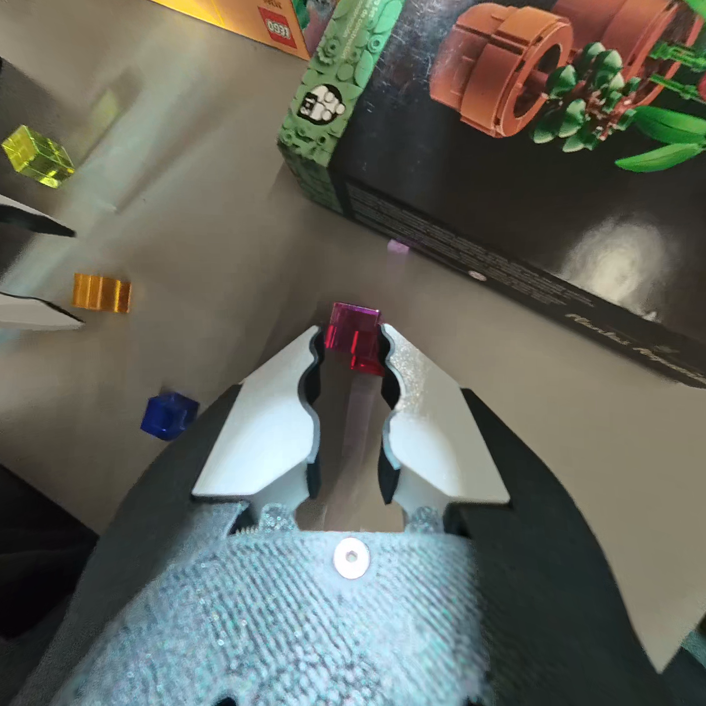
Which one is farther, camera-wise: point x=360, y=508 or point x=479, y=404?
point x=360, y=508
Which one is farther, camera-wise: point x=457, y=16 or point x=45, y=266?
point x=45, y=266
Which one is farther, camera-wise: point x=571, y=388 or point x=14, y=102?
point x=14, y=102
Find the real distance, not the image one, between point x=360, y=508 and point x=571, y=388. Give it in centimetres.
16.1 cm
